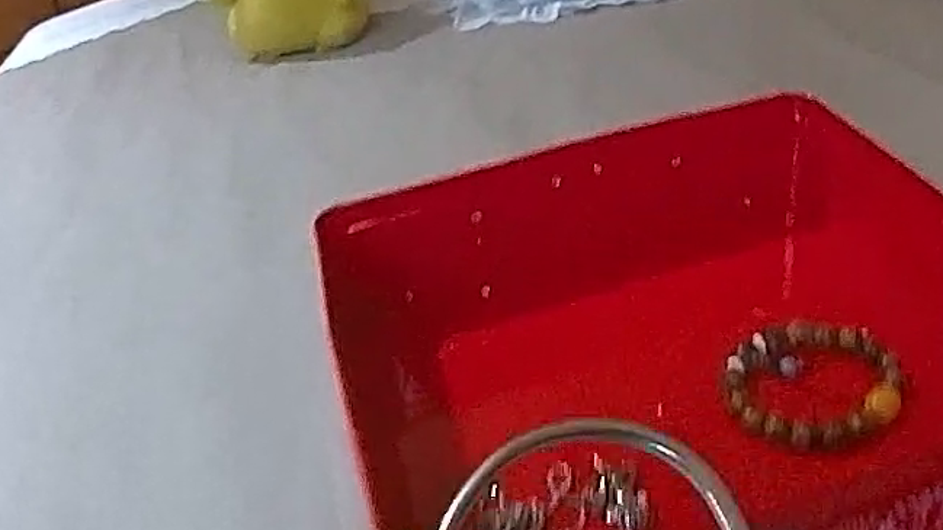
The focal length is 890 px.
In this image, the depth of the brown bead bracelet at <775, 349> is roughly 14.8 in.
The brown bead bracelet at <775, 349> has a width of 3.0 in.
